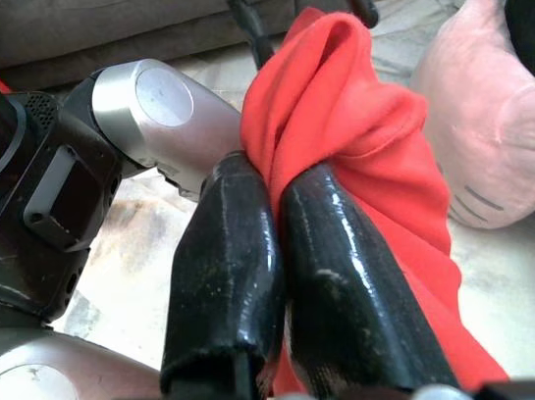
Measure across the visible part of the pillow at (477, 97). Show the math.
Physical span ≈ 42.4 cm
Edges: (453, 17), (514, 221)
Span in the image = √((514 - 453)² + (221 - 17)²) = 213 px
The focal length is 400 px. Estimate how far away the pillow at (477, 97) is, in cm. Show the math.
Distance = focal length · physical span / span in the image = 400 · 42.4 / 213 = 79.6 cm
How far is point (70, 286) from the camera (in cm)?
21.9
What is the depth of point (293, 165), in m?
0.069
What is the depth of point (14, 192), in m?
0.182
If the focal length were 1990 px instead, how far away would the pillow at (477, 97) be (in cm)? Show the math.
Distance = focal length · physical span / span in the image = 1990 · 42.4 / 213 = 396.1 cm
